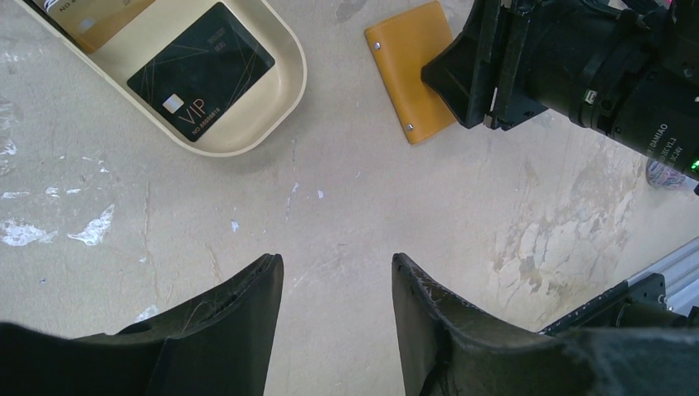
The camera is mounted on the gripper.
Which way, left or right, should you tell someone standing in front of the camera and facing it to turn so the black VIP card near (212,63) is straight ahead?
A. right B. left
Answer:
A
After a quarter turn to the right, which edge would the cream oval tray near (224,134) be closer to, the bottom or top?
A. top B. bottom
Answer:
A
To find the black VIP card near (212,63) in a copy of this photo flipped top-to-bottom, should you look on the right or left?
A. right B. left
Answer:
B
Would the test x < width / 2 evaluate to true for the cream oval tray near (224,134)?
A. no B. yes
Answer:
B
